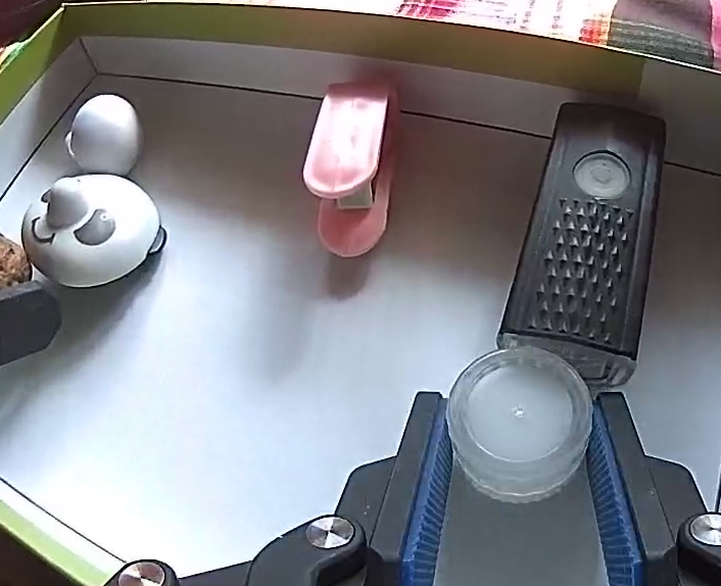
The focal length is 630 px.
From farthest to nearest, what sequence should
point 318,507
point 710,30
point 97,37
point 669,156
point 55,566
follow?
point 97,37, point 710,30, point 669,156, point 318,507, point 55,566

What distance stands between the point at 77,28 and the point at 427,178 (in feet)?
0.498

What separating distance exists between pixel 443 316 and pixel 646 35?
0.410 feet

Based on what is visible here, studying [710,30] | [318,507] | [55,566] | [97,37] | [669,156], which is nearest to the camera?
[55,566]

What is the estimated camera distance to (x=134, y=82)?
0.716 ft

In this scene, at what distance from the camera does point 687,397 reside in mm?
122

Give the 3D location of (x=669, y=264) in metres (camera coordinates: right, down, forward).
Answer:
(0.074, -0.006, 0.139)

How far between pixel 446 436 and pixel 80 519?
96 mm

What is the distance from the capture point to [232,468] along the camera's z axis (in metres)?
0.138

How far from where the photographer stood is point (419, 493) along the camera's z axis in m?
0.093

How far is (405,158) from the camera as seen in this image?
17.2 centimetres

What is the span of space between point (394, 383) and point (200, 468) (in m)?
0.050

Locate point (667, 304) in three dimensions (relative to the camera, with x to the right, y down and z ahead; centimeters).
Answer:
(7.1, 0.3, 13.4)

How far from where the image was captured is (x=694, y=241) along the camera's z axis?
0.460 ft

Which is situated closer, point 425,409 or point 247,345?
point 425,409

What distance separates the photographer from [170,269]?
0.170 m

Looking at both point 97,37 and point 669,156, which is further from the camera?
point 97,37

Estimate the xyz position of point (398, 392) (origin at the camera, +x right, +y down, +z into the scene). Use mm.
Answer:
(8, 22, 139)

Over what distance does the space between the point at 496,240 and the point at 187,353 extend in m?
0.083

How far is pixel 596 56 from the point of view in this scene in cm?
13.7

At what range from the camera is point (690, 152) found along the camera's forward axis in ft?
0.479

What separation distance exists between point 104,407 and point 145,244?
0.146 ft
